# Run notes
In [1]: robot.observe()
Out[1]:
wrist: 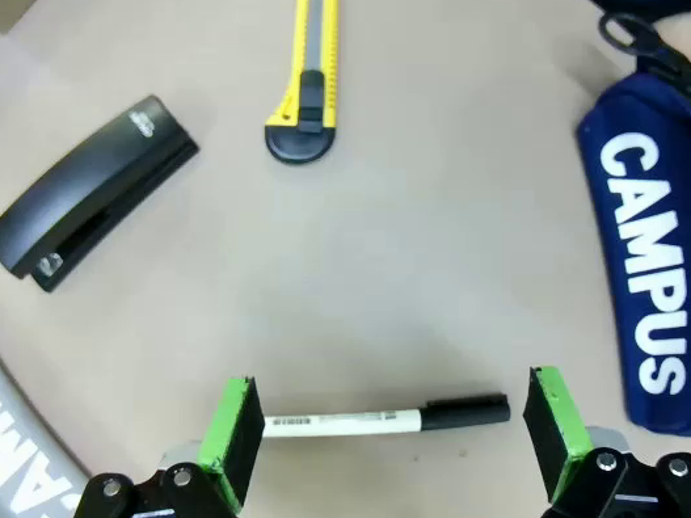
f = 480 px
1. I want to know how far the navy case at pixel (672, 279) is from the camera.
0.223 m
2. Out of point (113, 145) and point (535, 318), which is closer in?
point (113, 145)
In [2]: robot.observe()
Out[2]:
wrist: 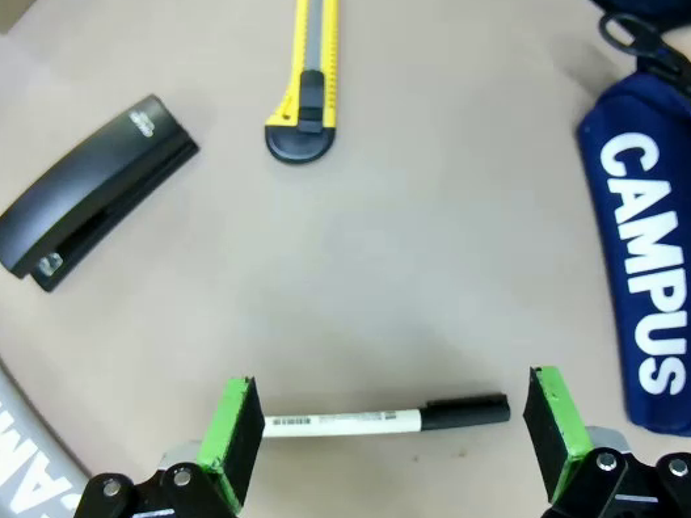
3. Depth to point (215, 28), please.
0.259 m
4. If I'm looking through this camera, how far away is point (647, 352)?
0.238 m
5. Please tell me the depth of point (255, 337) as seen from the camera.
0.242 m
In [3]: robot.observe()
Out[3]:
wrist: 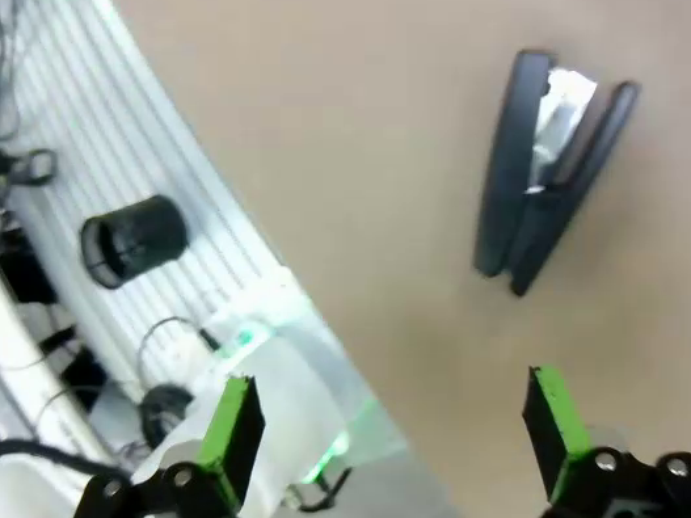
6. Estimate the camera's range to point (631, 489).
0.082 m
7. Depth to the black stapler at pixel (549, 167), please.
0.214 m
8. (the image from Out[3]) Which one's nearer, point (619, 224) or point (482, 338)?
point (619, 224)
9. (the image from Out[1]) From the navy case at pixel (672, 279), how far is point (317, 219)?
0.201 m
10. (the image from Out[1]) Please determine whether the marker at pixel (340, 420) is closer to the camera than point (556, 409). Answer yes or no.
no
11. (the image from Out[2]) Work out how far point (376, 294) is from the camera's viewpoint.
0.249 m
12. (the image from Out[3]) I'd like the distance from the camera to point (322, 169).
0.289 m
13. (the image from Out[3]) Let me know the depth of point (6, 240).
0.642 m
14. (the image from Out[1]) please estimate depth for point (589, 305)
0.257 m
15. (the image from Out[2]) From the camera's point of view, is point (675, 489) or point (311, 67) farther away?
point (311, 67)
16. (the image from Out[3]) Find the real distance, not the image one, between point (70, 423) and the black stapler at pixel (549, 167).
0.710 m
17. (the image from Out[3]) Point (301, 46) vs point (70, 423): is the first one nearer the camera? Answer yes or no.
yes
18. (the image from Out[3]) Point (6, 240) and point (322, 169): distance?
0.644 m
